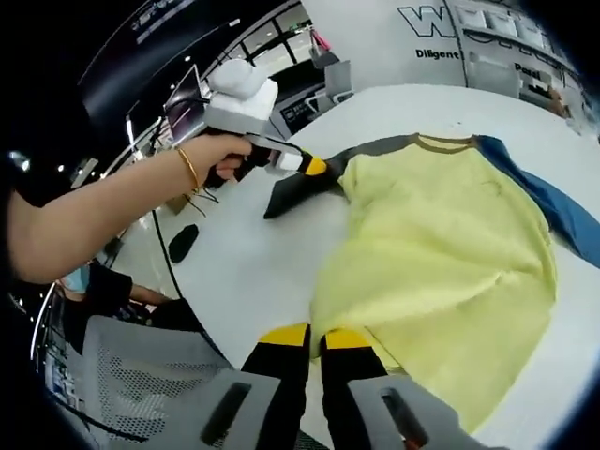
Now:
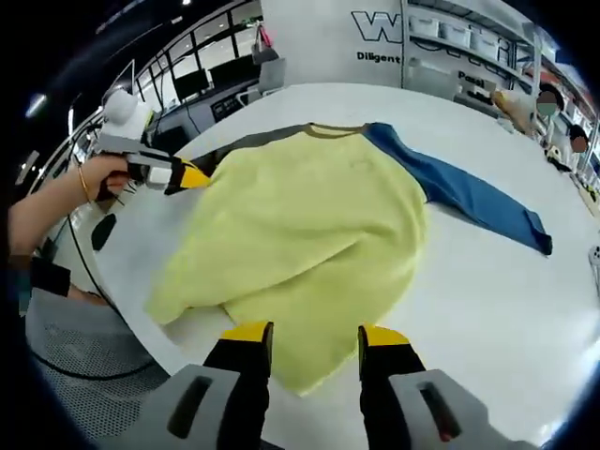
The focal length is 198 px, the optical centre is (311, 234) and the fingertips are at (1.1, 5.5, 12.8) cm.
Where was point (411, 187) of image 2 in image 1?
[537, 216]
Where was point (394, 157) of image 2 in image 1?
[513, 178]
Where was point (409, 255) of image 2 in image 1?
[546, 292]
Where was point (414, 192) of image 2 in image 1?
[540, 221]
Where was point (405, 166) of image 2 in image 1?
[525, 189]
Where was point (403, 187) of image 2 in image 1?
[533, 215]
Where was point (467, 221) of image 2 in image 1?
[573, 252]
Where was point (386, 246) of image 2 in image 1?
[530, 283]
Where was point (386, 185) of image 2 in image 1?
[518, 212]
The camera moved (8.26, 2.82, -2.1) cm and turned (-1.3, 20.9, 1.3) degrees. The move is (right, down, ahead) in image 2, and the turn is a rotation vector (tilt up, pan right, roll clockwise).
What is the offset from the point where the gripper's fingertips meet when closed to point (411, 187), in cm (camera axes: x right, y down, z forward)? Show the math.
Match in image 1: (537, 216)
Lens distortion: too large to triangulate
Depth by eye ≈ 21.8 cm
Right of the camera ≈ 12.3 cm
Down from the camera ≈ -5.8 cm
From the fingertips = (right, down, depth) − fingertips = (12.3, -5.8, 21.8) − (1.1, 5.5, 12.8) = (11.2, -11.3, 9.0) cm
Would closing now pinch that exact spot? no
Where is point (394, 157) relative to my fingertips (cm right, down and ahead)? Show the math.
Match in image 1: (513, 178)
Lens distortion: too large to triangulate
Depth by eye ≈ 26.6 cm
Right of the camera ≈ 12.6 cm
Down from the camera ≈ -11.7 cm
From the fingertips = (right, down, depth) − fingertips = (12.6, -11.7, 26.6) − (1.1, 5.5, 12.8) = (11.5, -17.2, 13.8) cm
Would closing now pinch that exact spot? no
